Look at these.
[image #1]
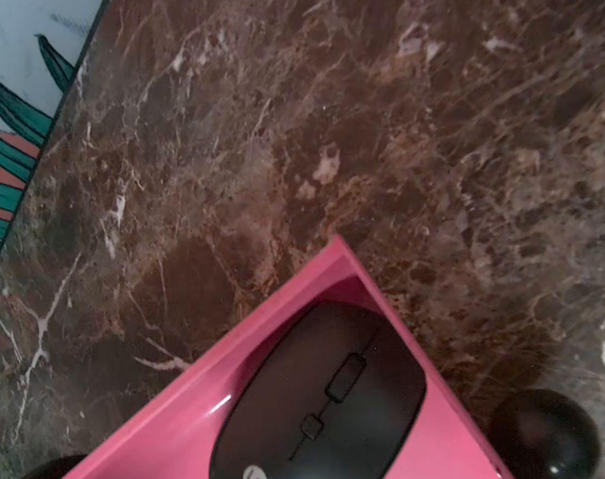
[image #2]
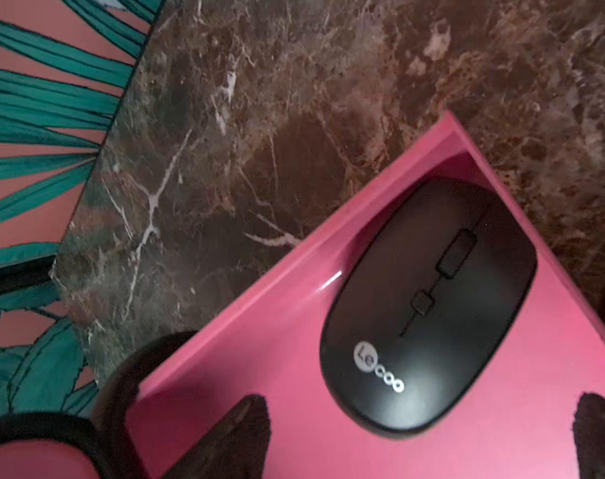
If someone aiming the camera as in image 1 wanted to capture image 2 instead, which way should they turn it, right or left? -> left
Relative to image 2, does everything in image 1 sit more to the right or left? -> left
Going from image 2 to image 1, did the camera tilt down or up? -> up
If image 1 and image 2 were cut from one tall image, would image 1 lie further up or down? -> up
